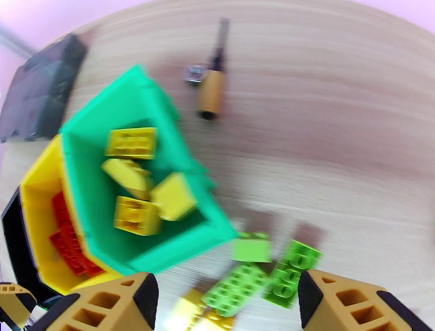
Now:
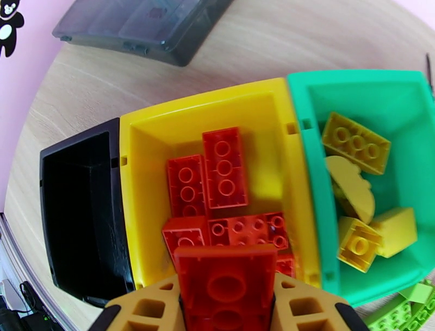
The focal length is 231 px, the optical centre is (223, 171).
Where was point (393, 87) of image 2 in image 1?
[117, 93]
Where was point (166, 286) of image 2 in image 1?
on the gripper
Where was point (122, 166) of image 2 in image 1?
[22, 207]
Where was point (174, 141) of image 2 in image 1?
[52, 187]
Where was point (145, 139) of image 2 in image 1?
[34, 191]
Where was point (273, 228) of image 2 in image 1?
hidden
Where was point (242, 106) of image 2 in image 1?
[55, 156]
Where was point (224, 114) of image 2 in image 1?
[54, 163]
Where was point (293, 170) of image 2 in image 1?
[64, 180]
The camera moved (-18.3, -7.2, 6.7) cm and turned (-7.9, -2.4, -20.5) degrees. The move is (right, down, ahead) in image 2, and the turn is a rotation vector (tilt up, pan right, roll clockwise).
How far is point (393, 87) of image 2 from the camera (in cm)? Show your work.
In image 1: (117, 93)
Lens distortion: too large to triangulate
Depth by eye ≈ 12.1 cm
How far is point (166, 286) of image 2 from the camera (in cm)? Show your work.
In image 1: it moves with the camera, so can't triangulate
Depth by eye ≈ 7.7 cm
